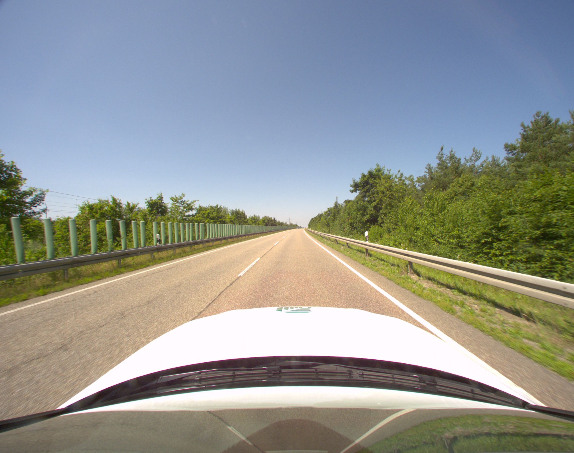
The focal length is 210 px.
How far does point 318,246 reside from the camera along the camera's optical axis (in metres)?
16.5

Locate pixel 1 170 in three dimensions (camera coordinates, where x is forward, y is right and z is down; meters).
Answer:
(13.07, -17.59, -3.30)

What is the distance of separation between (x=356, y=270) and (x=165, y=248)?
9.68 meters

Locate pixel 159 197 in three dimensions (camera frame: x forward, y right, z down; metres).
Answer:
(22.08, -13.51, -2.85)

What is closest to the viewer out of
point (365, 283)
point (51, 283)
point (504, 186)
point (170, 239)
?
point (365, 283)

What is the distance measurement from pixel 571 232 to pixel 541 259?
3.08 ft

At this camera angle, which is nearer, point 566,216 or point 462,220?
point 566,216

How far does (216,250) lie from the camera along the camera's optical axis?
14.8 meters

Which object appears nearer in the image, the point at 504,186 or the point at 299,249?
the point at 504,186

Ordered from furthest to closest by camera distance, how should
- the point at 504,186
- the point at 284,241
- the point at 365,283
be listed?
1. the point at 284,241
2. the point at 504,186
3. the point at 365,283

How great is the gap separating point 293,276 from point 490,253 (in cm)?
701

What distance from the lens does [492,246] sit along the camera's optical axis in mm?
7504

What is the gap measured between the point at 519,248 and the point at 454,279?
319cm

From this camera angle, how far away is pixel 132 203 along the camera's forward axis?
2368cm

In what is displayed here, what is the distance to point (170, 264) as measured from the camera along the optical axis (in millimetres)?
9173

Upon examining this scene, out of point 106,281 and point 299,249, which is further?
point 299,249

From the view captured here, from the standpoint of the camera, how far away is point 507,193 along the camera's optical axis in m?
8.09

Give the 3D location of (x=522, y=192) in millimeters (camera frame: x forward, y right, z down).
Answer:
(7557, 8128, -1146)

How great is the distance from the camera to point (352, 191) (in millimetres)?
26303

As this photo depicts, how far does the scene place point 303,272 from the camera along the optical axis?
703 cm

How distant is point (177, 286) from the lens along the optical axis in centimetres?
573

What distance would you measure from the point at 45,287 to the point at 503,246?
13.7 metres

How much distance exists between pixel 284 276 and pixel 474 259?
7.14m
